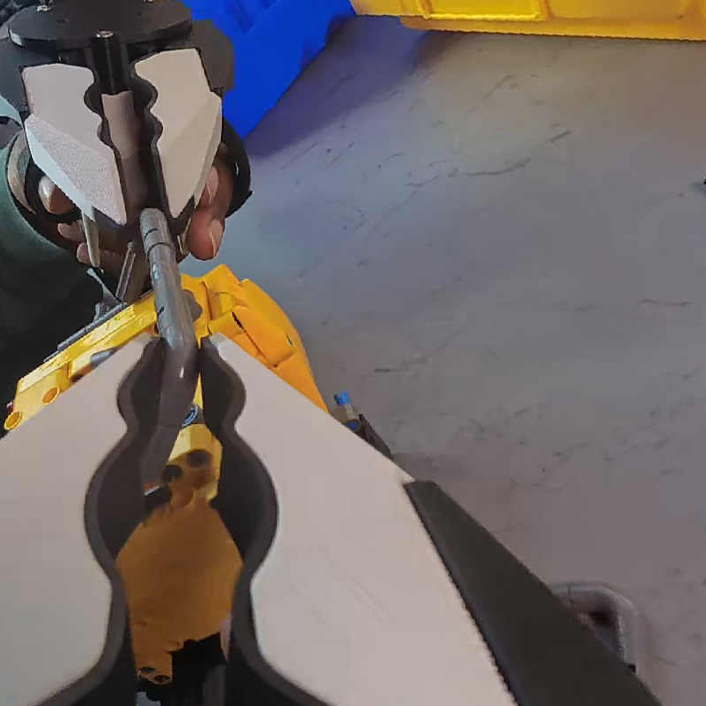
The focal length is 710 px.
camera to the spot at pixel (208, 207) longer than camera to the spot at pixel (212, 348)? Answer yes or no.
yes
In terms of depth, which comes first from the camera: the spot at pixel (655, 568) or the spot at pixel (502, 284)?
the spot at pixel (655, 568)
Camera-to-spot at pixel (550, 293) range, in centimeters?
28.7 centimeters
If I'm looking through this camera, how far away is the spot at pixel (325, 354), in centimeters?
32.1 centimeters
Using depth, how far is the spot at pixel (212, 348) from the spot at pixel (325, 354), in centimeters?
19.4 centimeters
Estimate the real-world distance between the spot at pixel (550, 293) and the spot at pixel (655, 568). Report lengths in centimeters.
11.2 centimeters
